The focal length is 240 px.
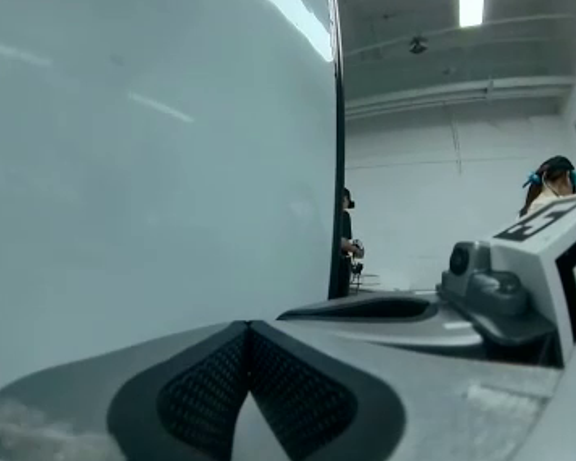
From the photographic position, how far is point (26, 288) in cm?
6.4

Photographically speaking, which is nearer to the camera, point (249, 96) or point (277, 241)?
point (249, 96)

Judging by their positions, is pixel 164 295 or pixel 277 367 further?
pixel 164 295

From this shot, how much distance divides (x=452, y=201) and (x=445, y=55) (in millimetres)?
1390

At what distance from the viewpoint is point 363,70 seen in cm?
206.7

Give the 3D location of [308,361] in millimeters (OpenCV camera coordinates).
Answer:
(7, 40, 73)

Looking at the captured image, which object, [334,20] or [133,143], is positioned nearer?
[133,143]

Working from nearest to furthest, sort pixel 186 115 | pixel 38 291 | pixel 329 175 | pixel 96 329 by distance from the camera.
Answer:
pixel 38 291, pixel 96 329, pixel 186 115, pixel 329 175

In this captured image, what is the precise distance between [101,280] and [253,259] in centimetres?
10.8

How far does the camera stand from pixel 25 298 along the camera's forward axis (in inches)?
2.51

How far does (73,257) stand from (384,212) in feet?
7.74

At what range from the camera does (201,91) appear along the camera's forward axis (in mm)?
126

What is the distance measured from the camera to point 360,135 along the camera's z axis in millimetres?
2340

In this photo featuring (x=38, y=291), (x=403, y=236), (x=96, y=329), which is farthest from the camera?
(x=403, y=236)

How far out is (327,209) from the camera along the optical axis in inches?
10.84

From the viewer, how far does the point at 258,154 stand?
17.6 centimetres

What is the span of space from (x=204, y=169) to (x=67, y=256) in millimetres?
89

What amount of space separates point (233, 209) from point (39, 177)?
0.374ft

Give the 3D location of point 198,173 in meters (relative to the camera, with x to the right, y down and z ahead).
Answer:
(-0.052, -0.033, 0.133)

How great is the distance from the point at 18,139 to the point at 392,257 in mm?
2379

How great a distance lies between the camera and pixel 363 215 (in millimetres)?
2295

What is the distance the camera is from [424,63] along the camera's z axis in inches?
77.37

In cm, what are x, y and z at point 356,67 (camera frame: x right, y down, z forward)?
(72.8, -154.2, 206.4)
